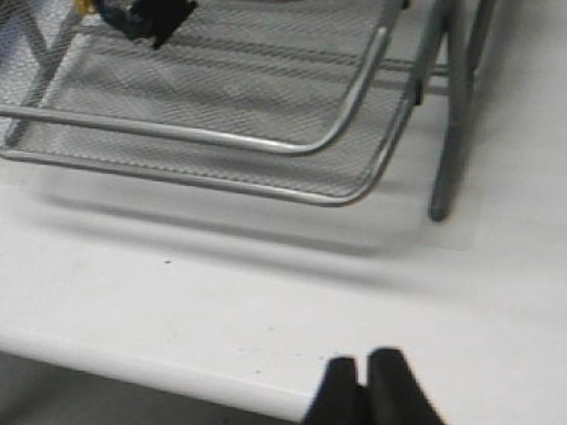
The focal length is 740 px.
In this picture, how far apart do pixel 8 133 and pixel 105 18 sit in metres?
0.112

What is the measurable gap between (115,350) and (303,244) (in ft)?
0.367

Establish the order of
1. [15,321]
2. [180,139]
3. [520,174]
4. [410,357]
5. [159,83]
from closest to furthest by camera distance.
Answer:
1. [180,139]
2. [410,357]
3. [520,174]
4. [15,321]
5. [159,83]

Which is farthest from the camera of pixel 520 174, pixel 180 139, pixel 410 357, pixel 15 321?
pixel 15 321

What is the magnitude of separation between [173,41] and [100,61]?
5.1cm

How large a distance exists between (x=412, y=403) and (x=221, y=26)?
436 mm

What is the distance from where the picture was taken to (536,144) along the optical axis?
0.403m

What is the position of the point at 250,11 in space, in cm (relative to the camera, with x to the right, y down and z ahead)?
(-2.2, -13.4, 50.0)

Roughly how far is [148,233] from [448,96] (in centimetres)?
18.7

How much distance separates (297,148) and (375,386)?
217 mm

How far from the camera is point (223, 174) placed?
0.425 m

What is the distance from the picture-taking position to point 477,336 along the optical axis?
35.3 centimetres

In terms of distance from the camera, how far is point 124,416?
4.099 ft

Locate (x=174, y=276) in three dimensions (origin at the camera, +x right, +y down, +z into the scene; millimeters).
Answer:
(-59, 35, 418)

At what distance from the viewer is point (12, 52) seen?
458 millimetres

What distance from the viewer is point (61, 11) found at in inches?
19.79

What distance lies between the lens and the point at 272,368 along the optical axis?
0.374m

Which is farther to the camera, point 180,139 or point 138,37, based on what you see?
point 138,37

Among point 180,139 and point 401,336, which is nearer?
point 180,139

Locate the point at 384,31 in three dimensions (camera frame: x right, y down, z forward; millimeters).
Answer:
(41, -74, 299)

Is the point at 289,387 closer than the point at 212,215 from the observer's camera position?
Yes

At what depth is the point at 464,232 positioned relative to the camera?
0.385 metres

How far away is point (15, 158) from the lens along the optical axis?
434 millimetres
